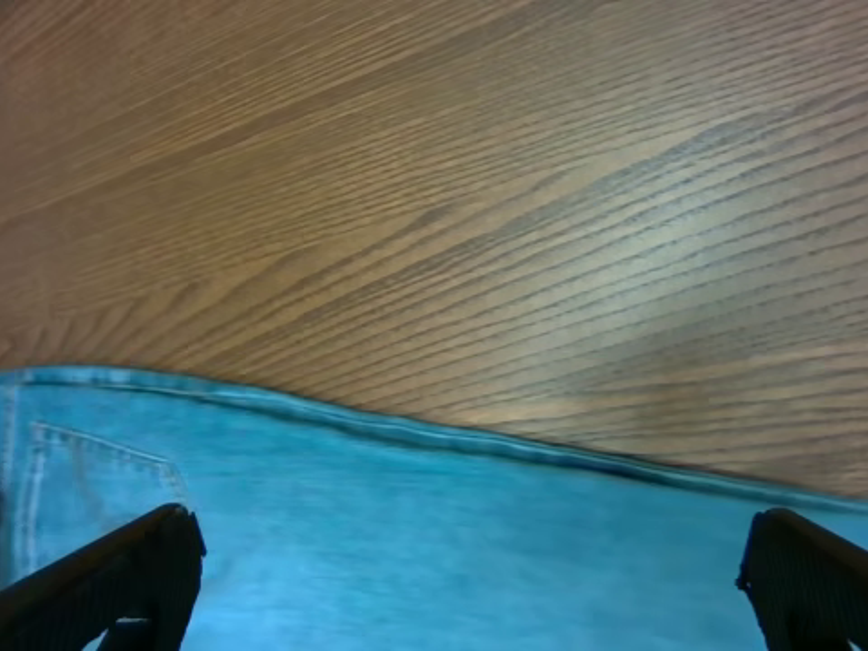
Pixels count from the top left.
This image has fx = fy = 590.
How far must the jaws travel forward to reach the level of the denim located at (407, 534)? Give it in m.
0.19 m
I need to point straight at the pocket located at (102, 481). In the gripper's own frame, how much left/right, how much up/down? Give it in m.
left: 0.25 m, down: 0.19 m
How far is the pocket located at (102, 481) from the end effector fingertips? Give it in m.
0.40 m
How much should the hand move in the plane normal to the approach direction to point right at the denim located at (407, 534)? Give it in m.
left: 0.04 m, down: 0.19 m
